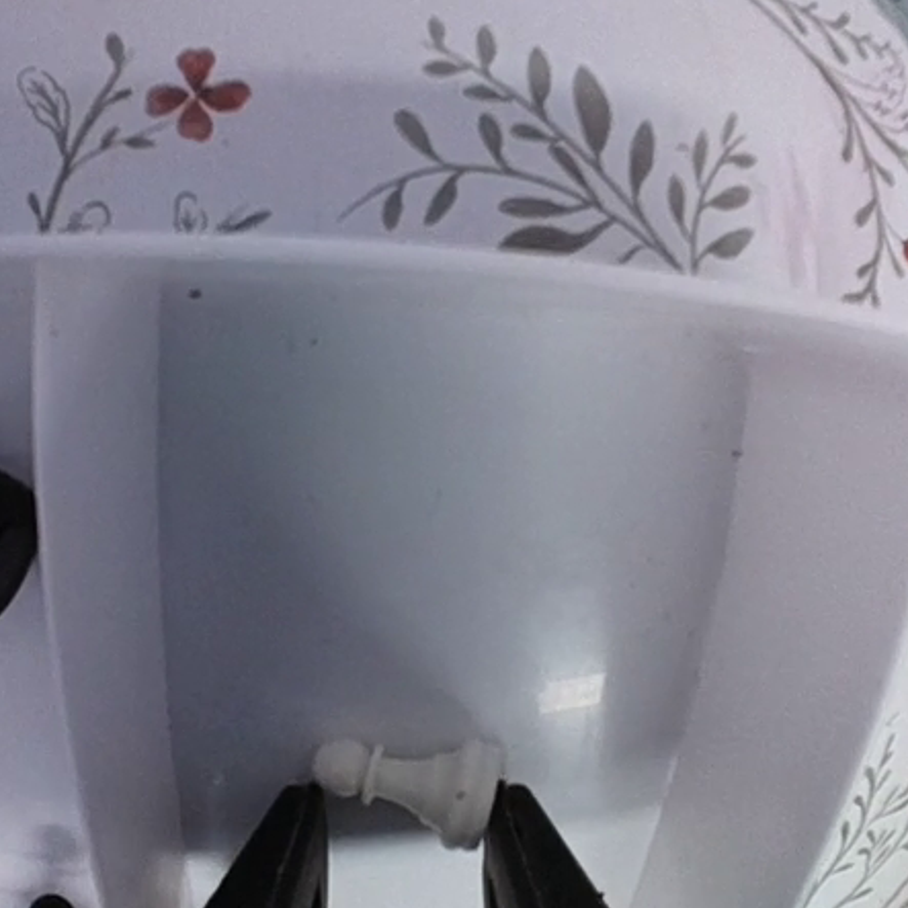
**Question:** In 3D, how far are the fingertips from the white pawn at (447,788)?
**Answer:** approximately 0.9 centimetres

